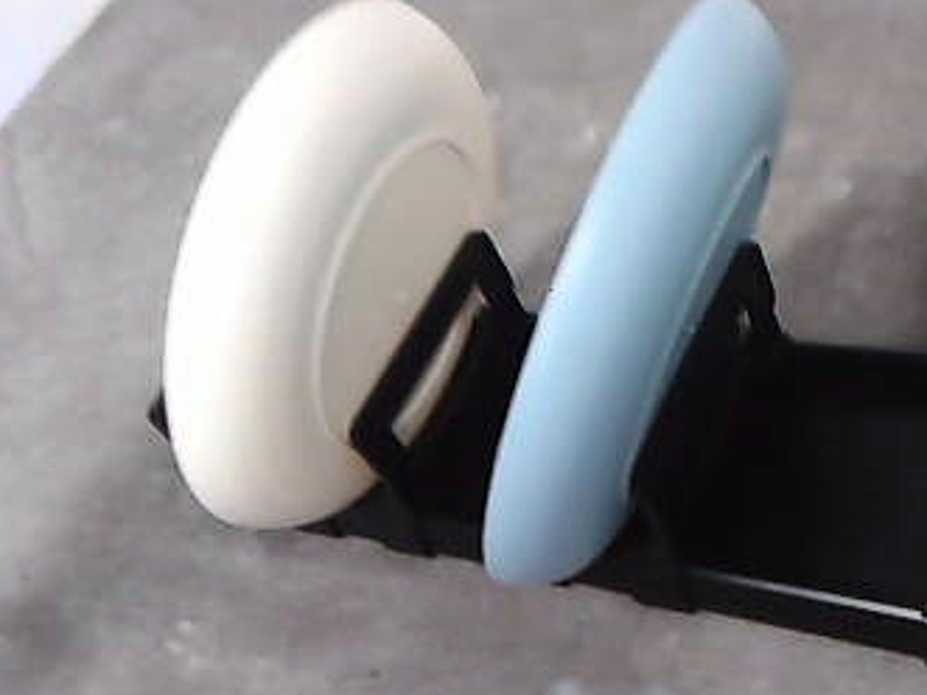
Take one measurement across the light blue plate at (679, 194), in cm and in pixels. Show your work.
Actual size ≈ 17.8 cm
Edge pixels: (508, 580), (759, 11)
Apparent size = sqrt((759 - 508)^2 + (580 - 11)^2) = 622 px
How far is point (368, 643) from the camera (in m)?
0.50
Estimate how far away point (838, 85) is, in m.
0.58
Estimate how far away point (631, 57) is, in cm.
65.8
